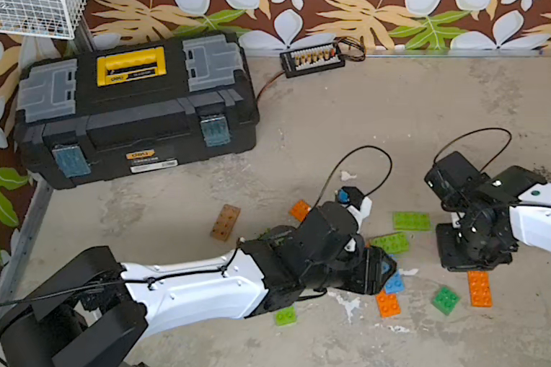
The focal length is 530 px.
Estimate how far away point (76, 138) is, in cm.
89.3
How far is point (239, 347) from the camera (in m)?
0.831
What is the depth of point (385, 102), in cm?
115.1
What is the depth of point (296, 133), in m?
1.102
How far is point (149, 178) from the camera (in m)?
1.028
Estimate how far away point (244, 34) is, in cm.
124.1
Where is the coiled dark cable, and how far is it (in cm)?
(336, 41), 123.8 cm
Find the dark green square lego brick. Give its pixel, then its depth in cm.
(444, 300), 86.3 cm
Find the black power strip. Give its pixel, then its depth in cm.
(327, 57), 120.7 cm
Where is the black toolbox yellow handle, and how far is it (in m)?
(102, 113), 0.904 m
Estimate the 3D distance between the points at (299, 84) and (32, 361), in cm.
80.5
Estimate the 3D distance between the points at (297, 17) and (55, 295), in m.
0.855
